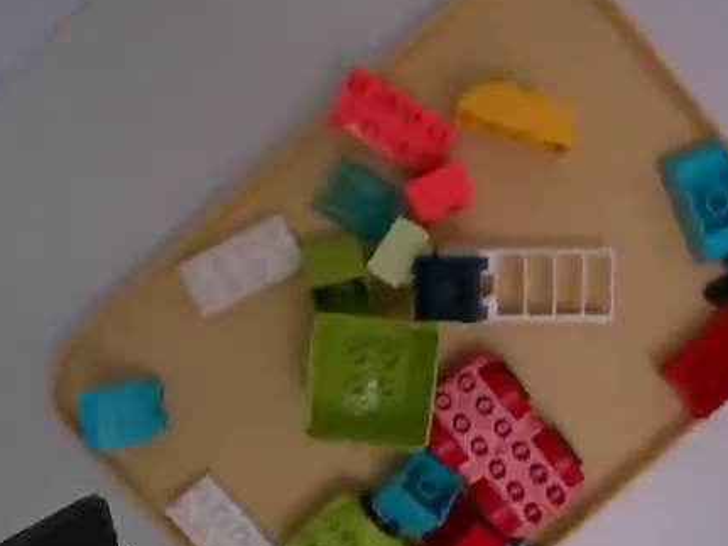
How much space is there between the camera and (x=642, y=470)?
36.3 cm

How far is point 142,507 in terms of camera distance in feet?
1.265

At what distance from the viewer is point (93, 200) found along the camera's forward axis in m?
0.387

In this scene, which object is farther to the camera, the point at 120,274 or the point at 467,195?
the point at 120,274

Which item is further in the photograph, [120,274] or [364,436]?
[120,274]

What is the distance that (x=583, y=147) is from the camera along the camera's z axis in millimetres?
361

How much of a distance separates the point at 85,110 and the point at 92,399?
0.159 m

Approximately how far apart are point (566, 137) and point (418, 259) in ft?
0.328

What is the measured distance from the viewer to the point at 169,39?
0.381 meters

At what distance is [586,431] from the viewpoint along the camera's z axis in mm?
366

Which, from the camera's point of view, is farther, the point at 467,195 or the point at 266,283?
the point at 266,283

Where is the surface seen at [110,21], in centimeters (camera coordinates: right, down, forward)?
(-13.9, -13.9, 38.3)

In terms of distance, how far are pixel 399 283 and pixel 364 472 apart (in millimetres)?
115

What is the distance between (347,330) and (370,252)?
5.0 cm

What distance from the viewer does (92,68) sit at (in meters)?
0.385

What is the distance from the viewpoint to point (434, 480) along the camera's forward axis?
0.352m

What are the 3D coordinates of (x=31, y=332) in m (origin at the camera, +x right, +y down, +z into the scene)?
(-0.187, 0.034, 0.392)

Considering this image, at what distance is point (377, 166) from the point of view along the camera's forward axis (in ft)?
1.207

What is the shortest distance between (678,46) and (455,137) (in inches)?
5.44

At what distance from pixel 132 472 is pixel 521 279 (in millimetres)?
245

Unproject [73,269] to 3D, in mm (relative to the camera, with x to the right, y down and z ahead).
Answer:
(-162, -2, 389)
